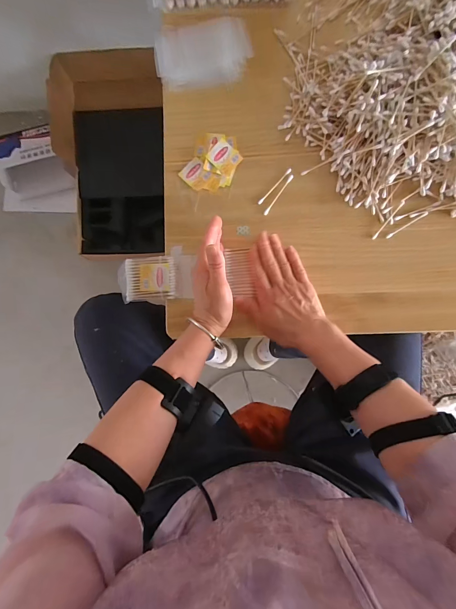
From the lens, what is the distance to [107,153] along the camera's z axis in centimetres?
101.9

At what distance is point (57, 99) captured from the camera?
39.68 inches

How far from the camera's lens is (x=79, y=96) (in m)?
1.044

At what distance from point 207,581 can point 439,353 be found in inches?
35.93

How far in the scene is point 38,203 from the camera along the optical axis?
4.111 feet

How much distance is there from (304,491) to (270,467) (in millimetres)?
51

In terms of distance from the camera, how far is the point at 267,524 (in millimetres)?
230

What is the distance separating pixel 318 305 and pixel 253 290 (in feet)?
0.311

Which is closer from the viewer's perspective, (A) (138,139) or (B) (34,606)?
(B) (34,606)

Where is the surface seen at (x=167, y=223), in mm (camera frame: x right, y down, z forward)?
(-94, -126, 459)

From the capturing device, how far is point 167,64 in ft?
1.518

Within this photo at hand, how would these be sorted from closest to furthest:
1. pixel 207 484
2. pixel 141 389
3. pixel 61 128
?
1. pixel 141 389
2. pixel 207 484
3. pixel 61 128

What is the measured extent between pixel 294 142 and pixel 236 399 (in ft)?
2.692

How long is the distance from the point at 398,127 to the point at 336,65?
6.05 inches

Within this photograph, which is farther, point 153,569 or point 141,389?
point 141,389

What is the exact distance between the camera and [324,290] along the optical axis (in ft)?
1.509

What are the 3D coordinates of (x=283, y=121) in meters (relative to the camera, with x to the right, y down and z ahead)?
(0.087, -0.287, 0.463)

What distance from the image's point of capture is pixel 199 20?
0.484 meters

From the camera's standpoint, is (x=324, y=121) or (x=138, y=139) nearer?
(x=324, y=121)

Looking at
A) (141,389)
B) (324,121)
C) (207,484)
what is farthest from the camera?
(324,121)

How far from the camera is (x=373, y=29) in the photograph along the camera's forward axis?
459 mm

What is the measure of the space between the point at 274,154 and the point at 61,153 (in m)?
0.921

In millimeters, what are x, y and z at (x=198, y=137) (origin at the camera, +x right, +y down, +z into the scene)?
(-47, -267, 471)
